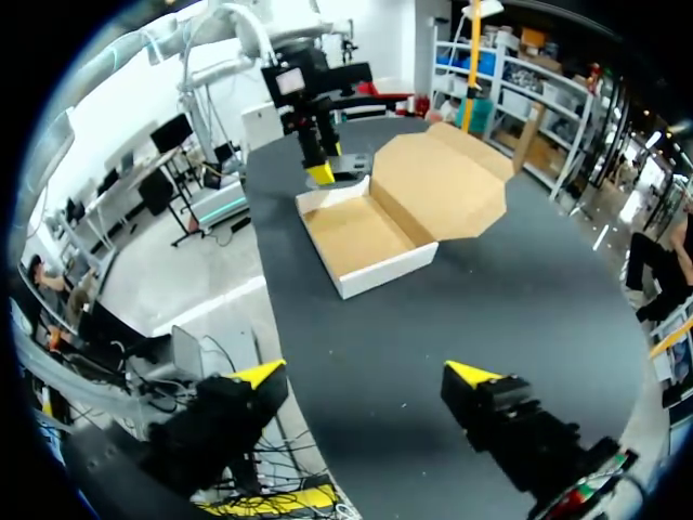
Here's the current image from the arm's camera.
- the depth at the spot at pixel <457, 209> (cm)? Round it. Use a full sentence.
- The distance from the camera to the spot at pixel <457, 209> is 29cm.
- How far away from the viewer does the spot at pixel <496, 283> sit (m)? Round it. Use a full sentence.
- From the viewpoint of this photo, the spot at pixel <496, 283> is 0.30m away.
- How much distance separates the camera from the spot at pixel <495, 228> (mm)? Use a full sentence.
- Relative to the camera, the spot at pixel <495, 228> sits at a depth of 370mm.
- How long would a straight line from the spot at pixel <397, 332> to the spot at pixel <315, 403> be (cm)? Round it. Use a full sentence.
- From the spot at pixel <397, 332> to the spot at pixel <315, 403> it is 13cm.
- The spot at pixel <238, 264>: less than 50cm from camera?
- no
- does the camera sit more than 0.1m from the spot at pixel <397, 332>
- yes
